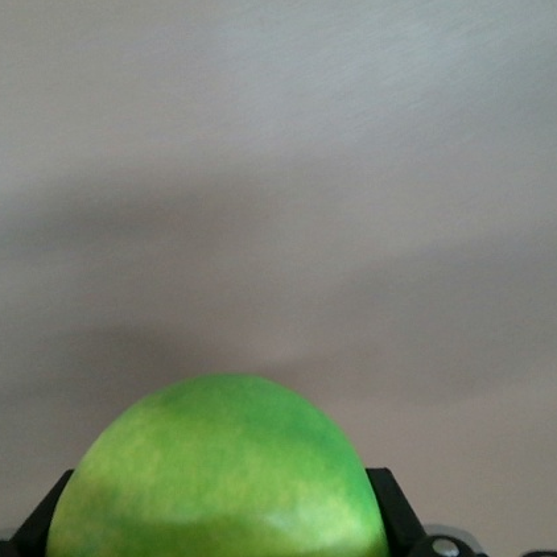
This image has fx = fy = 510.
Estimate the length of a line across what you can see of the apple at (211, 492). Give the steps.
Real size ≈ 7.3 cm
Endpoints: (64, 492), (372, 492)
Size in the image = 372 − 64 = 308 px
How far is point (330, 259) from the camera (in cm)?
24.5
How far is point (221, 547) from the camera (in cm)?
10.5
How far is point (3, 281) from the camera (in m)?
0.246
